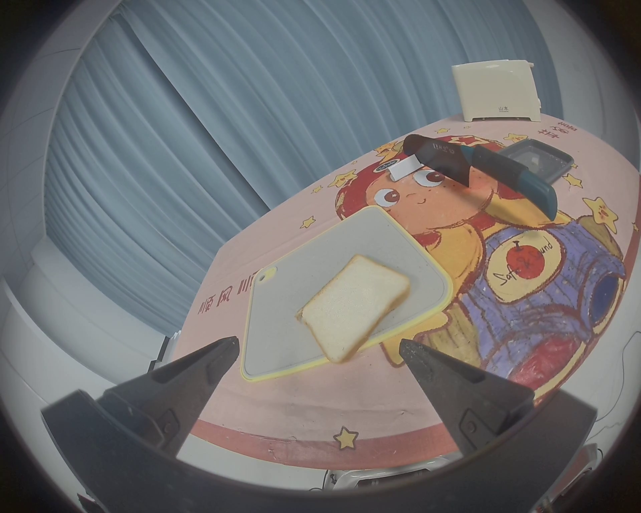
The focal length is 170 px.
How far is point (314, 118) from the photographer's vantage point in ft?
2.46

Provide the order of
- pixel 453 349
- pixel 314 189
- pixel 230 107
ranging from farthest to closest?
pixel 230 107 > pixel 314 189 > pixel 453 349

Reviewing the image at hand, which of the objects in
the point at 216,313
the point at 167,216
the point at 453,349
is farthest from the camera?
the point at 167,216

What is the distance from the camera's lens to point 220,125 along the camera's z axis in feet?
2.27

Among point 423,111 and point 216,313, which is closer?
point 216,313

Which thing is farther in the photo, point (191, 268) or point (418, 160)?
point (191, 268)

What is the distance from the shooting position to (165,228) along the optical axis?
1.05 m

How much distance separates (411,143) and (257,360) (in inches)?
15.68

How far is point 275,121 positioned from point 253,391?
1079 mm

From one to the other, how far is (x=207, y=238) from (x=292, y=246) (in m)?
1.18

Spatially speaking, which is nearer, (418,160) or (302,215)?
(418,160)

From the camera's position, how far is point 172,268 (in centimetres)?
128.9

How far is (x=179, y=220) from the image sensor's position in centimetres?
103.0

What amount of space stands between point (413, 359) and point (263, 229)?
1.525ft

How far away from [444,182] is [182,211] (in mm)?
1420

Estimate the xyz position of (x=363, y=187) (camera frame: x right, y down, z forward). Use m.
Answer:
(0.086, -0.138, 0.329)

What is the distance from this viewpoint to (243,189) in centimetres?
93.2

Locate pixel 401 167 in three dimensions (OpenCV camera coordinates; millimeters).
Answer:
(143, -159, 270)

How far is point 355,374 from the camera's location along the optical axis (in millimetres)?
125

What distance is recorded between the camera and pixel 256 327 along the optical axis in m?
0.22

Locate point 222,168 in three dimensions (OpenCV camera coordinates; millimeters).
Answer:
(-553, -494, 834)

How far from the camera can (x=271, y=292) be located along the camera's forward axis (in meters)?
0.26

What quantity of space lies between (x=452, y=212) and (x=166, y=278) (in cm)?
206.5
